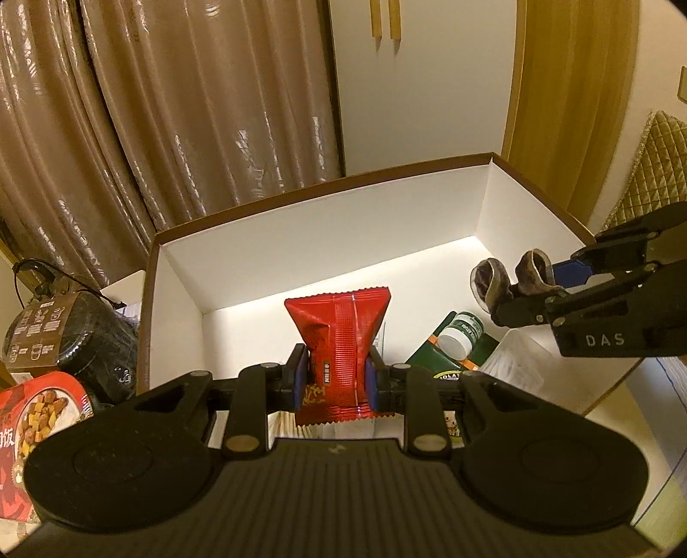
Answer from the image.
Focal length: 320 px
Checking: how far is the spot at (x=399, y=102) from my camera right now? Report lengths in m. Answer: 0.704 m.
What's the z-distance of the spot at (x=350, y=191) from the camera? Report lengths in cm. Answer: 27.3 cm or so.
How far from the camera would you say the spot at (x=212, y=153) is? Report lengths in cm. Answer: It's about 109.6 cm away.
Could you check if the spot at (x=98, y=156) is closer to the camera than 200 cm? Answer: Yes.
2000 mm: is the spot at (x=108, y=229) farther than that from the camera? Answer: No.
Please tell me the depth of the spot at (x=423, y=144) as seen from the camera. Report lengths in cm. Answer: It's roughly 68.5 cm from the lens.
